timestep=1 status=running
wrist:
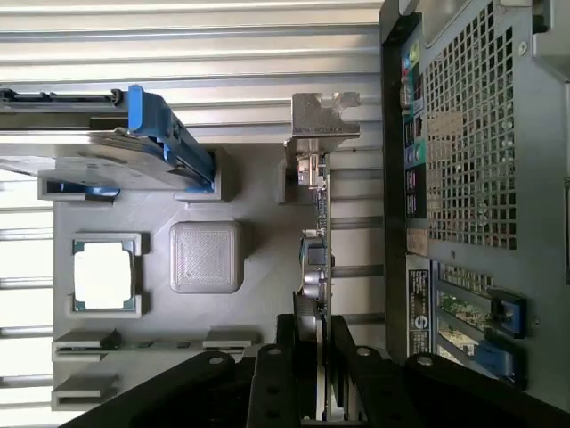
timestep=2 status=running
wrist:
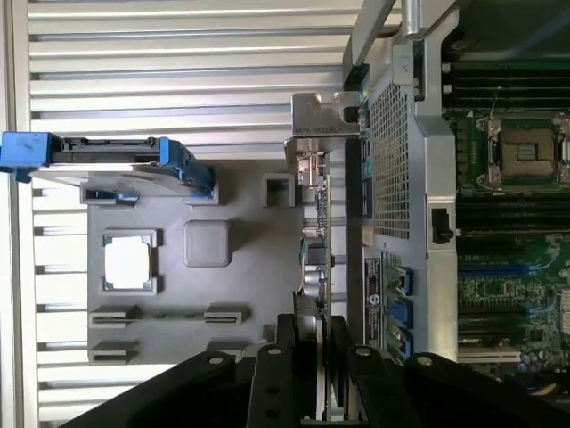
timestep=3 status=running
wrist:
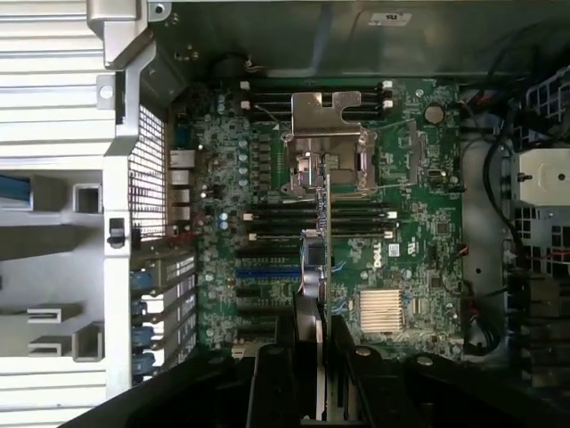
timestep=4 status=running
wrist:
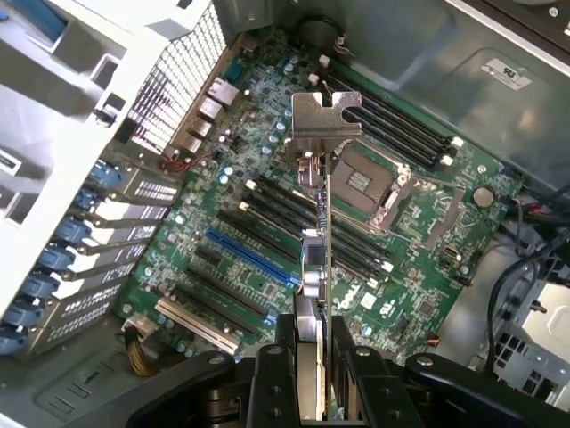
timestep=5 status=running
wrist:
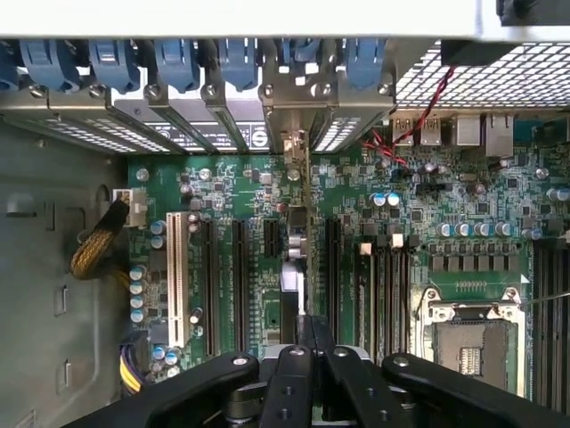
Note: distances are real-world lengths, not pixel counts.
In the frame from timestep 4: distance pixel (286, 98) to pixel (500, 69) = 7 inches
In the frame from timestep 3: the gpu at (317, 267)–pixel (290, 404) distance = 3 inches
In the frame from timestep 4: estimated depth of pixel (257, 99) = 13 inches
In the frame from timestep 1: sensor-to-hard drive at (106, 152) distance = 6 inches
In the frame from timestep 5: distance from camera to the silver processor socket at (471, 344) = 9 inches
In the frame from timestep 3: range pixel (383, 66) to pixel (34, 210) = 15 inches
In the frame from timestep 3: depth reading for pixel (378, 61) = 13 inches
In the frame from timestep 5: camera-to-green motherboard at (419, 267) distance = 9 inches
